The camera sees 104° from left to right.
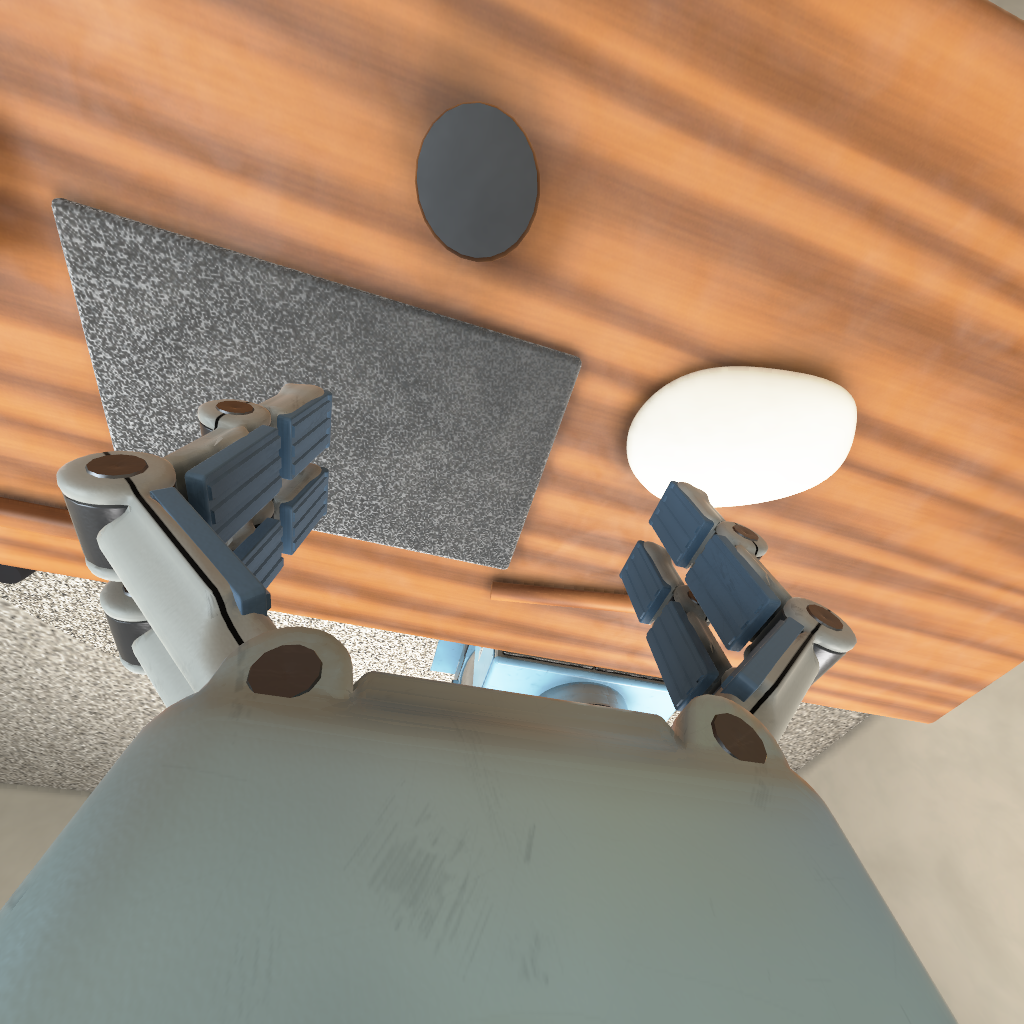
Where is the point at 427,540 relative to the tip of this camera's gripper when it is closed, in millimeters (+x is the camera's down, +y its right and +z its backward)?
(34, -77, -241)

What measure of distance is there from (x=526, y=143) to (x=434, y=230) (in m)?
0.064

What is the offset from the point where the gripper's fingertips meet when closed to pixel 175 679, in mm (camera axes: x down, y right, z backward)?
(38, -57, 74)

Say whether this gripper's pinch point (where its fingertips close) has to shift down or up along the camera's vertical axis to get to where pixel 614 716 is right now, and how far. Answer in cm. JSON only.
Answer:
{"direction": "down", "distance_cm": 3.6}

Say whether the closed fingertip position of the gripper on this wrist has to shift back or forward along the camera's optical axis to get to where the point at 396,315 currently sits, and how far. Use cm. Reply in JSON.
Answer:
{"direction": "forward", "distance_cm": 13.6}

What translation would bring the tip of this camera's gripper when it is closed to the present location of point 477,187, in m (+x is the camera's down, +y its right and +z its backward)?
(-0.172, -0.013, -0.069)

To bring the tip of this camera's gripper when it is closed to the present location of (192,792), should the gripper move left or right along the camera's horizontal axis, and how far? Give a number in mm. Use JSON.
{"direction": "left", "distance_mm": 22}

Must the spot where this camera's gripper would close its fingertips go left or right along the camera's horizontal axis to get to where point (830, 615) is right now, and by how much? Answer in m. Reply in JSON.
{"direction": "right", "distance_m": 0.081}

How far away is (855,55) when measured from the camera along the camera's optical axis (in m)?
0.229

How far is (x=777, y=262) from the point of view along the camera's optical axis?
0.926 ft

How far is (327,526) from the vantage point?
379 mm

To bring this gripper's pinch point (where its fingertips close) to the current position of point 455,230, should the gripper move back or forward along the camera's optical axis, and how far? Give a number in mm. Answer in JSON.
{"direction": "forward", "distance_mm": 79}

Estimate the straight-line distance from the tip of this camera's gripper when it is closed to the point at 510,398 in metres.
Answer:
0.189

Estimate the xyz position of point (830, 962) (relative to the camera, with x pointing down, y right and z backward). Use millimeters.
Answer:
(42, 30, -37)

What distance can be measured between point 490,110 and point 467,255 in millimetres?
64

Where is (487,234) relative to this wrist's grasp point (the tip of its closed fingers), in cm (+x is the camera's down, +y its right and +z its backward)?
(-15.4, -0.8, -8.0)

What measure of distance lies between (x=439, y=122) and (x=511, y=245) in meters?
0.064

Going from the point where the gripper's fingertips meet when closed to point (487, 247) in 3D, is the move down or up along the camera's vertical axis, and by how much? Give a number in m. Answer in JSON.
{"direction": "up", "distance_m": 0.149}

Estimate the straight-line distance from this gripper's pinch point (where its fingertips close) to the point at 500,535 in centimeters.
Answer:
24.2

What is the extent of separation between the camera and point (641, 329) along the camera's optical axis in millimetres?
304
